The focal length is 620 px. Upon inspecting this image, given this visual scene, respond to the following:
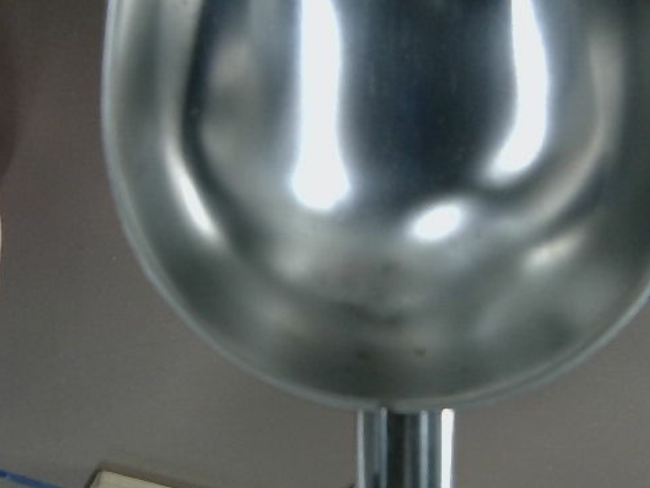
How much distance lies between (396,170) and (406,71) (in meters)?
0.016

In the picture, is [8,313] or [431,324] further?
[8,313]

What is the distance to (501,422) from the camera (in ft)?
1.628

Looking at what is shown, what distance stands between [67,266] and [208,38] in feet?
1.029

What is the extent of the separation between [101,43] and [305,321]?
10.37 inches

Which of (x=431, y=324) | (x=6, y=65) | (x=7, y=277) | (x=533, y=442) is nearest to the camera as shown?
(x=431, y=324)

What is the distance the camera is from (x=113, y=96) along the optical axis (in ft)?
0.358

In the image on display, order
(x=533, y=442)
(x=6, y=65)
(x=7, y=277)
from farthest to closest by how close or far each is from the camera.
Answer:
(x=533, y=442)
(x=7, y=277)
(x=6, y=65)

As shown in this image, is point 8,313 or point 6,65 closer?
point 6,65

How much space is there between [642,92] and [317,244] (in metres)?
0.060

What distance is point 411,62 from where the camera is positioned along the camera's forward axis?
0.097m

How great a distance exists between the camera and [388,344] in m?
0.086

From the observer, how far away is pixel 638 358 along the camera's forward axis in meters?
0.463

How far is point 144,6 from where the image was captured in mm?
107

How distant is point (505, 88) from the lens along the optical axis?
0.326 ft

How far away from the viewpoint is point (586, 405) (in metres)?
0.491

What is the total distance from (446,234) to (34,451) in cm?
47.4

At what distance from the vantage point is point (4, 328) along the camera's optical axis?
0.405 m

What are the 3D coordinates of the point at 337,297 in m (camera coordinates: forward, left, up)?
(0.090, -0.002, -0.008)

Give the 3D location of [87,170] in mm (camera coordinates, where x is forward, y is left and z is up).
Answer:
(345, 130, 41)

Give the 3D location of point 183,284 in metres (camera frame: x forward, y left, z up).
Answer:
(0.099, 0.022, -0.006)

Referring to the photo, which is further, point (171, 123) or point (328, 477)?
point (328, 477)

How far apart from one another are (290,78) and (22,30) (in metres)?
0.254
